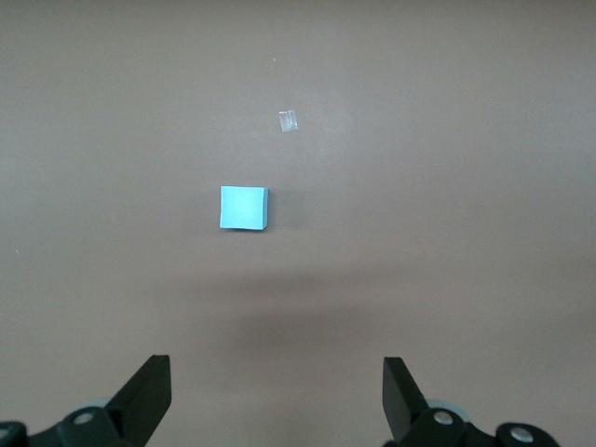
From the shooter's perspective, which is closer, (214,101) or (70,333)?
(214,101)

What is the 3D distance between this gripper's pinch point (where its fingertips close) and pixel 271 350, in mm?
458

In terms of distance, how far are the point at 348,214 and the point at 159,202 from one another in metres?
0.299

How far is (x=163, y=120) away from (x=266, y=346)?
1.300 ft

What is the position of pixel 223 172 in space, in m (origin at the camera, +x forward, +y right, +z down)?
(0.563, -0.120, -0.085)

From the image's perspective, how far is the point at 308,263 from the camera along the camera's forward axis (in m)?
0.581

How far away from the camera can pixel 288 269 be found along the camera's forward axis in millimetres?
582

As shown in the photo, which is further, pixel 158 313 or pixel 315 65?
pixel 158 313

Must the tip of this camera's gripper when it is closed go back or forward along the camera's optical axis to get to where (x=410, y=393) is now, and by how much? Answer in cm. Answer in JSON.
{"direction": "back", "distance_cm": 4.6}

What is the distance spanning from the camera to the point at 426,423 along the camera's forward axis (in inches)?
4.05

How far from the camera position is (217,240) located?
1.889ft

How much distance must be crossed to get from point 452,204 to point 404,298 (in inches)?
6.66

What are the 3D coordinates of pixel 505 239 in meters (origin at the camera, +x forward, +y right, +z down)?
(0.579, 0.330, 0.020)

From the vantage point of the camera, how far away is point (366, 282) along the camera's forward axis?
23.04 inches

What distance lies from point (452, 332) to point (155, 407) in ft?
1.850

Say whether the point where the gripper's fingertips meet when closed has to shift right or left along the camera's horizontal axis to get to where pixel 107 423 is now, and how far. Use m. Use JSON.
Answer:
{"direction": "left", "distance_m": 0.045}

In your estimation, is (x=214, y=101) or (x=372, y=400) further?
(x=372, y=400)

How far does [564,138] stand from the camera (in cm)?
56.0

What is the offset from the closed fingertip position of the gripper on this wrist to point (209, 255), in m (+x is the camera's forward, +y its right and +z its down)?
(0.414, -0.135, -0.017)

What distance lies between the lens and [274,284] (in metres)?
0.585

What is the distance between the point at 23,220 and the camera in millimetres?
568

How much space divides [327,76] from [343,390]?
50.9 centimetres

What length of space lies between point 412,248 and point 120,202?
469 millimetres

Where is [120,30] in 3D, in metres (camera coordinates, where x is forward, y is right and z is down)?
(0.534, -0.269, -0.295)

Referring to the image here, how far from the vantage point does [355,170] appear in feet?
1.849
